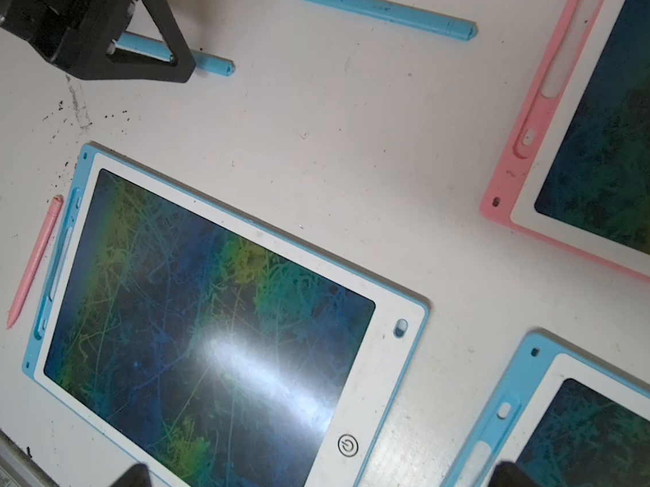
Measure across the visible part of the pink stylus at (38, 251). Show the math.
Real span ≈ 12.3 cm
Opposite edges: (9, 328), (60, 194)
Span in the image = sqrt((60 - 9)^2 + (328 - 194)^2) = 143 px
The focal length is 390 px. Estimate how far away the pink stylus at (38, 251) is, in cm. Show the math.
Distance from the camera = focal length * real span / span in the image = 390 * 12.3 / 143 = 33.5 cm
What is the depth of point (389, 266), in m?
0.230
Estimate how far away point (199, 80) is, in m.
0.271
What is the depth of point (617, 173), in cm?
19.1
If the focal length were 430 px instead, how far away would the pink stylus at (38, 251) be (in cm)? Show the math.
Distance from the camera = focal length * real span / span in the image = 430 * 12.3 / 143 = 37.0 cm
